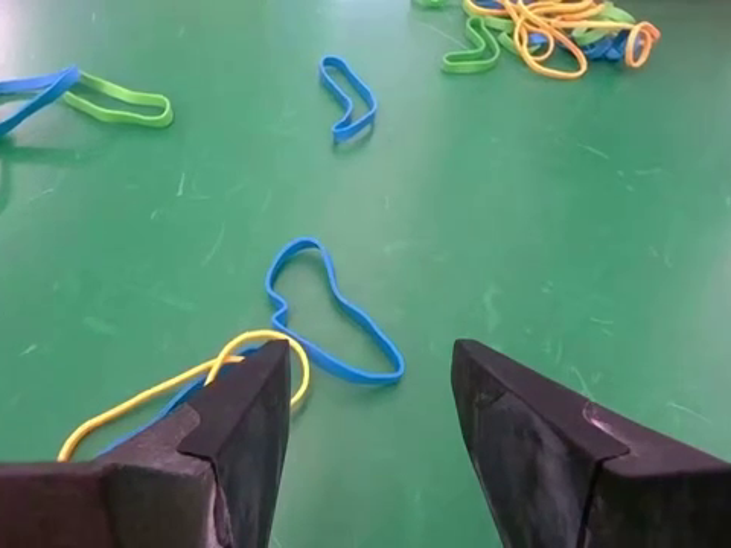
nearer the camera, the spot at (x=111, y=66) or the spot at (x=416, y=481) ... The spot at (x=416, y=481)
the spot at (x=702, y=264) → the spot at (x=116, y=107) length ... 297 mm
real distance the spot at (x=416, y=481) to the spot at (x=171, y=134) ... 203 mm
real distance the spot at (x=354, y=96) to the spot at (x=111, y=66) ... 147 mm
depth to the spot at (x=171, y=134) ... 249 mm
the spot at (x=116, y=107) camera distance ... 259 mm
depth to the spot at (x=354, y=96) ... 283 mm
